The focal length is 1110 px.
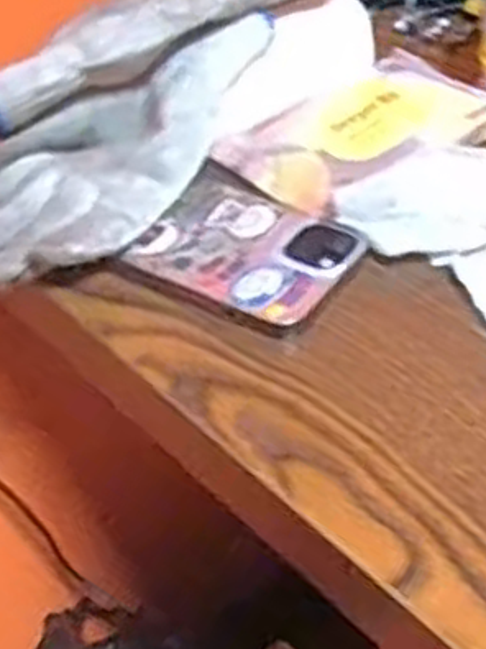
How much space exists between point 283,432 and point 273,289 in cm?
7.4

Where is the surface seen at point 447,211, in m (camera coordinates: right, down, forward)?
(0.093, -0.052, 0.499)

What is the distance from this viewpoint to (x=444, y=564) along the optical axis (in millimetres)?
383

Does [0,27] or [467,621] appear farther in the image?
[0,27]

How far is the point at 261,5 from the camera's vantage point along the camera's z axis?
1.709 ft

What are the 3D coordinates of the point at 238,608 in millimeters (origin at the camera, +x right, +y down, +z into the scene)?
(-3, 220, 865)

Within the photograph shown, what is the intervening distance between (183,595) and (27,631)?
116 millimetres

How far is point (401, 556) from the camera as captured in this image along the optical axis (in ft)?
1.271

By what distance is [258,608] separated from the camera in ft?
2.854

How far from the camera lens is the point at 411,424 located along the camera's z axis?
1.414 ft

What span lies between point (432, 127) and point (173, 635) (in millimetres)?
484

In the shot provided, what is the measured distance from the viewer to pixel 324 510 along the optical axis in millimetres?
404

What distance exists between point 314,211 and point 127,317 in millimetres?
102

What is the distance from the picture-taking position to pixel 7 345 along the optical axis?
67.6 centimetres

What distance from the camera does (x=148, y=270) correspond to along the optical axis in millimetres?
491

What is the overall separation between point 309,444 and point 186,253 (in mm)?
117

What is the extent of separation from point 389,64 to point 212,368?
214 mm

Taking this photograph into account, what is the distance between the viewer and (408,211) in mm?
500

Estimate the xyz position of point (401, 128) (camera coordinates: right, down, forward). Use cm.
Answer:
(7.7, -9.5, 53.3)
